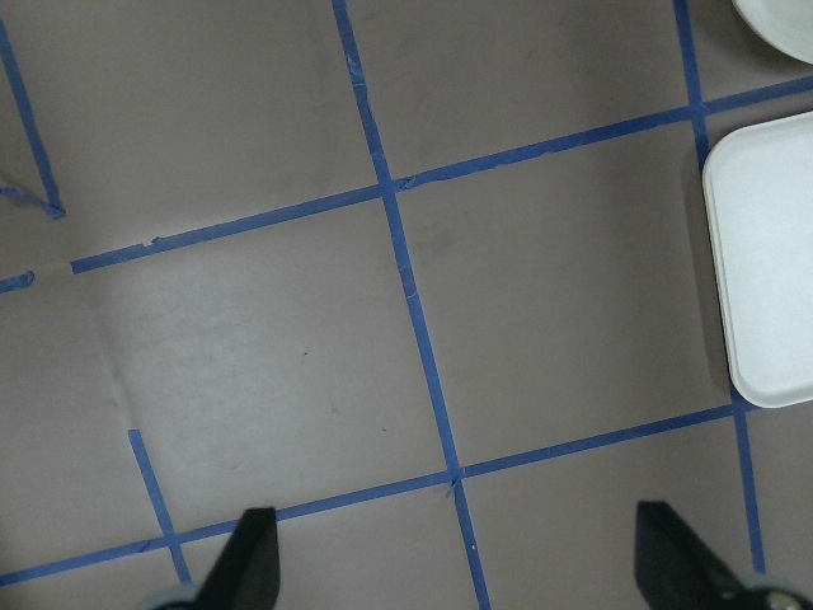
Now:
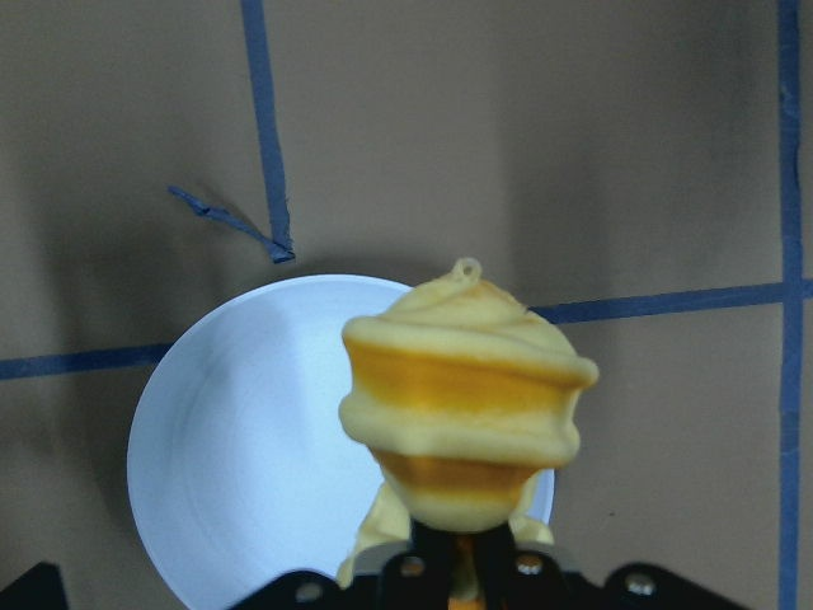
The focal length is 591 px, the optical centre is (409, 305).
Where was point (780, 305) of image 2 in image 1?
[381, 199]
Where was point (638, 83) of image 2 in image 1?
[256, 70]
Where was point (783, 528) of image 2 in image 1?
[422, 347]
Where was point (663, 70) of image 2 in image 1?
[270, 59]
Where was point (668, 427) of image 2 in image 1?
[329, 289]
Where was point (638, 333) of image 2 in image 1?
[294, 230]
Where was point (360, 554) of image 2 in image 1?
moved
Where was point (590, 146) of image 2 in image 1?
[235, 114]
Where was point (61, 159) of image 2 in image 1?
out of view
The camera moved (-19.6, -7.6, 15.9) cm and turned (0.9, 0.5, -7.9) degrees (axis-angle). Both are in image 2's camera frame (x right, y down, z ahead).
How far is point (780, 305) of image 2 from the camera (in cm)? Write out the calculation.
Match in image 1: (381, 199)
Lens distortion: small
Corrected for the turn = (381, 199) rotated by (-0.9, -0.5, 7.9) degrees = (390, 205)
Disparity in x = 390 − 780 = -390 px
Pixels from centre = 390 − 409 = -19 px
Depth = (focal length × move right − pixels from centre × move ahead) / disparity = (591 × (-19.6) − (-19) × 15.9) / (-390) = (-11583.6 − (-302.1)) / (-390) = -11281.5 / (-390) = 28.9 cm
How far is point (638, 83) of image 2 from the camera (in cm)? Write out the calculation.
Match in image 1: (256, 70)
Lens distortion: small
Corrected for the turn = (256, 70) rotated by (-0.9, -0.5, 7.9) degrees = (284, 61)
Disparity in x = 284 − 638 = -354 px
Pixels from centre = 284 − 409 = -125 px
Depth = (focal length × move right − pixels from centre × move ahead) / disparity = (591 × (-19.6) − (-125) × 15.9) / (-354) = (-11583.6 − (-1987.5)) / (-354) = -9596.1 / (-354) = 27.1 cm
